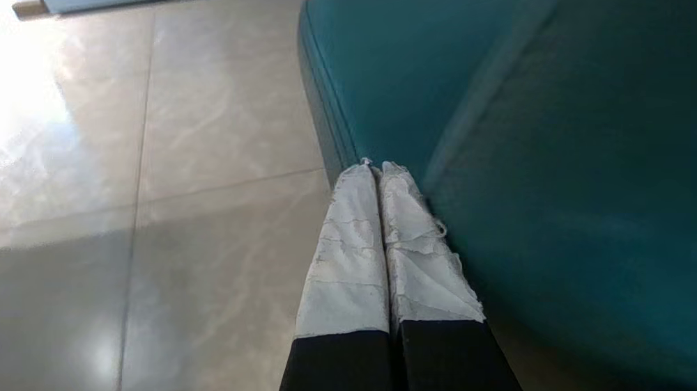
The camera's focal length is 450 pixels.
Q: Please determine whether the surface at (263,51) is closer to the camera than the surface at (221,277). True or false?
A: false
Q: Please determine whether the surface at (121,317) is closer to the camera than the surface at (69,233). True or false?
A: true
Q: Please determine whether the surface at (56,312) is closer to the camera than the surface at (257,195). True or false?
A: true
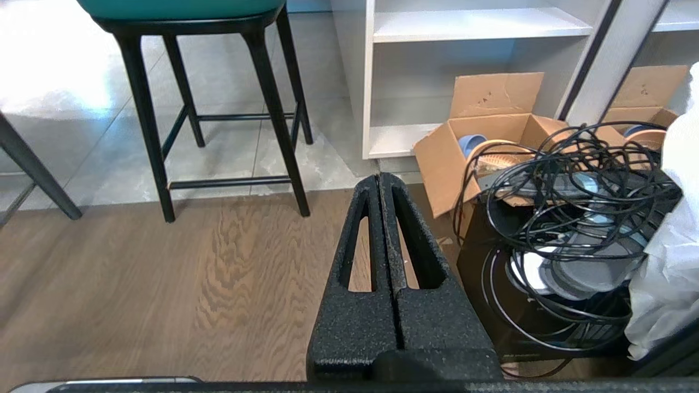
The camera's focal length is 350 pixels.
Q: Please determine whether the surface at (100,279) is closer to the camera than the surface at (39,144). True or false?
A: true
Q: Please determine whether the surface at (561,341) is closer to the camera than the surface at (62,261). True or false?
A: true
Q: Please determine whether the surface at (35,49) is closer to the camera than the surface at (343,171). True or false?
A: false
